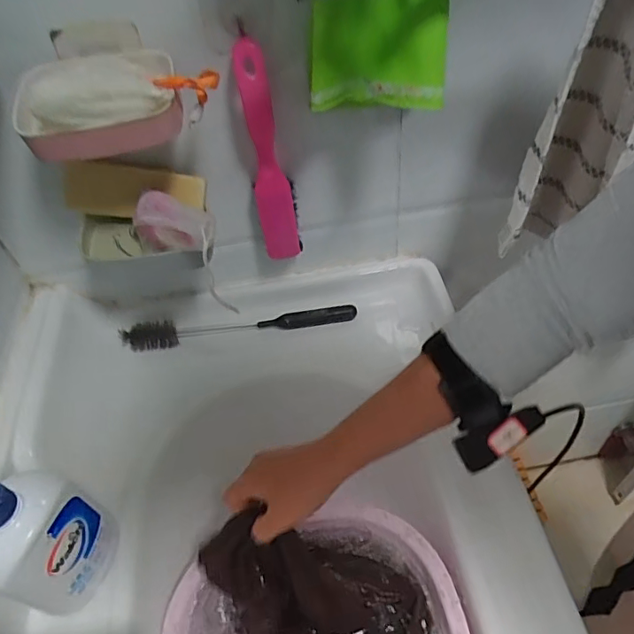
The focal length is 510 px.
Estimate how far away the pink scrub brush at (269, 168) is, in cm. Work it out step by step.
Edge pixels: (244, 35), (286, 259)
Actual size across the view ≈ 23.0 cm
Apparent size = √((286 − 244)² + (259 − 35)²) = 228 px
Depth = focal length × actual size / apparent size = 510 × 23.0 / 228 = 51.4 cm
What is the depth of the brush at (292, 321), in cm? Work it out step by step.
Edge pixels: (119, 337), (356, 316)
Actual size across the view ≈ 29.9 cm
Apparent size = √((356 − 119)² + (337 − 316)²) = 238 px
Depth = focal length × actual size / apparent size = 510 × 29.9 / 238 = 64.1 cm
